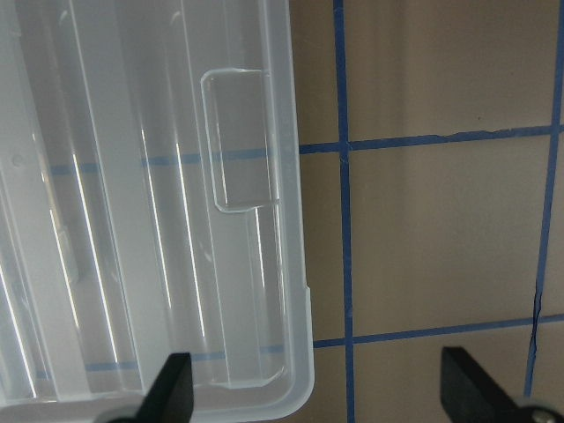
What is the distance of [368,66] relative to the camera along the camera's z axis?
1.379 feet

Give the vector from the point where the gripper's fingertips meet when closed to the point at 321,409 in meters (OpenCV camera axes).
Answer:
(0.036, 0.197, 0.367)

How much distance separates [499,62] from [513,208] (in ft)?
0.54

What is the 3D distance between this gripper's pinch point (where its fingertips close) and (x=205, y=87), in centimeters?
30.2

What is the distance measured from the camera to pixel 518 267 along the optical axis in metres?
0.49

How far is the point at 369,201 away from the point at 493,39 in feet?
0.69

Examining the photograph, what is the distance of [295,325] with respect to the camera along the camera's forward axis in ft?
0.94

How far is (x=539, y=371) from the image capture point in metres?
0.54

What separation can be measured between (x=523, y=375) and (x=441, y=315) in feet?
0.51

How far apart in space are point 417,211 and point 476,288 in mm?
129

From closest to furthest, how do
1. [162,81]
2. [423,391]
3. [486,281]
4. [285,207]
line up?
1. [285,207]
2. [162,81]
3. [486,281]
4. [423,391]

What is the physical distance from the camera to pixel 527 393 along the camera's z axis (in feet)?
1.79

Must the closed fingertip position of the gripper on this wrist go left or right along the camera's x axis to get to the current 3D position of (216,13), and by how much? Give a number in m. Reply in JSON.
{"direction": "left", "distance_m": 0.073}

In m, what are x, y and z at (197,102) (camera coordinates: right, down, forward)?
(-0.083, -0.105, 0.394)

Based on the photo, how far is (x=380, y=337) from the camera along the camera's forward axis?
19.90 inches

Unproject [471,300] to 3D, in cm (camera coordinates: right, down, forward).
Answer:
(22.9, 10.8, 50.1)

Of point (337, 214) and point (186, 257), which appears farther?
point (337, 214)

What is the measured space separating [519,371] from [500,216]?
221 mm

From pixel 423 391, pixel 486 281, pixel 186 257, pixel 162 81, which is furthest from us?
pixel 423 391

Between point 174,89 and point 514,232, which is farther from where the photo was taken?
point 514,232

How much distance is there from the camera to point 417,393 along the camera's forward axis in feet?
1.74

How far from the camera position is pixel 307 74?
1.374 ft

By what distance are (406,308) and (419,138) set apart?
20.4 cm

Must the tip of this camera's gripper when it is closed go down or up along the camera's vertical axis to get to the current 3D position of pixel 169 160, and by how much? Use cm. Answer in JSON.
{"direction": "up", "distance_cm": 10.8}

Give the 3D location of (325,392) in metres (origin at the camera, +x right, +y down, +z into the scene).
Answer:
(0.053, 0.230, 0.521)

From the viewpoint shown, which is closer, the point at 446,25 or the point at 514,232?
the point at 446,25

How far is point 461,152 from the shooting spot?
0.45 m
